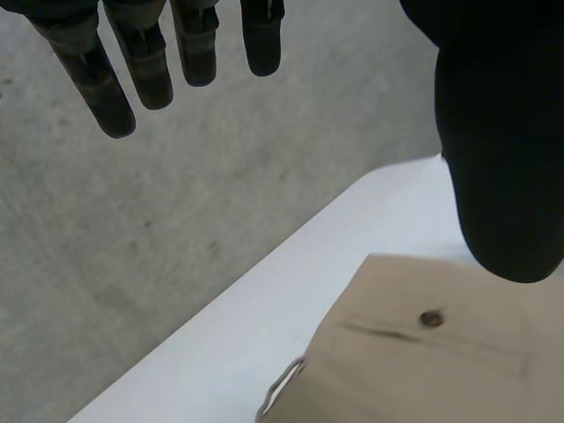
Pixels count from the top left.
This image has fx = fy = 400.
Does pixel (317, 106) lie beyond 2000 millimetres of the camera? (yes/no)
No.
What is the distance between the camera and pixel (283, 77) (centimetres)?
81.4 centimetres.
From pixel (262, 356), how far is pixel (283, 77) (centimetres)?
Approximately 56.7 centimetres.
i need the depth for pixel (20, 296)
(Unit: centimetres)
It's 51.2 centimetres away.
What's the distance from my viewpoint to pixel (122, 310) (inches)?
The depth is 23.2 inches.
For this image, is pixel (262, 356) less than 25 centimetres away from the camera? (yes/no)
No.
